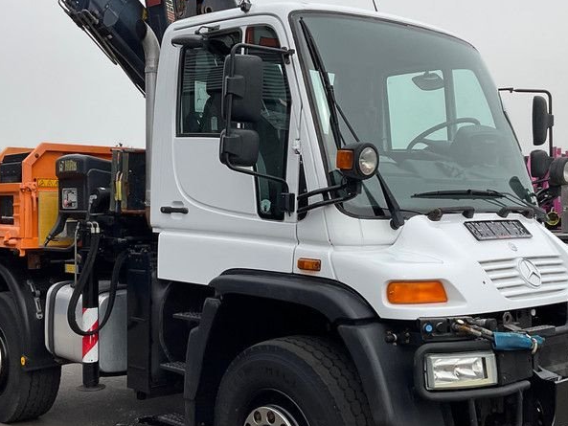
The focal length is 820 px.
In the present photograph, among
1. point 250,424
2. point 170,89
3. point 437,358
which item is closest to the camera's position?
point 437,358

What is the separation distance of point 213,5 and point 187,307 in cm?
238

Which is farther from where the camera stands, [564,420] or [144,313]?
[144,313]

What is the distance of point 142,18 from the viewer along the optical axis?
6.11 metres

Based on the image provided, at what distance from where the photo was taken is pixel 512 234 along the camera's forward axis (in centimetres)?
419

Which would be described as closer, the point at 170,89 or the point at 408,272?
the point at 408,272

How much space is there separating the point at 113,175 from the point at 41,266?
1233 mm

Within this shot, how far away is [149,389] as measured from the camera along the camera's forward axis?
494 cm

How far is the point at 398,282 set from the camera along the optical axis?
11.7 ft

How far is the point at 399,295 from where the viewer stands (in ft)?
11.7

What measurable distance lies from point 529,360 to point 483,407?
300mm

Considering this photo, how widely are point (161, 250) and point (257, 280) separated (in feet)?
3.29

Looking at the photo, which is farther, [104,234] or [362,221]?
[104,234]

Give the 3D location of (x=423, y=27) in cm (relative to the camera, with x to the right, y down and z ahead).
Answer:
(82, -109, 484)

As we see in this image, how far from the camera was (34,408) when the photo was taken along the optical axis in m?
6.19

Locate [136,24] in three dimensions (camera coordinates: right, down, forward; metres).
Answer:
(-1.10, -1.40, 6.10)

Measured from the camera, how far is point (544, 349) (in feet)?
12.6

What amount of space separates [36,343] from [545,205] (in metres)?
3.69

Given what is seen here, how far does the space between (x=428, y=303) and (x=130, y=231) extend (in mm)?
2540

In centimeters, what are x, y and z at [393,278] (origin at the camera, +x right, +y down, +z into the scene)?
(48, 28, 357)

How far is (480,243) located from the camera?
3931mm

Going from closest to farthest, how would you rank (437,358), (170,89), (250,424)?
(437,358)
(250,424)
(170,89)

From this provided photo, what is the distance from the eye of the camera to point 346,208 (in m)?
3.88
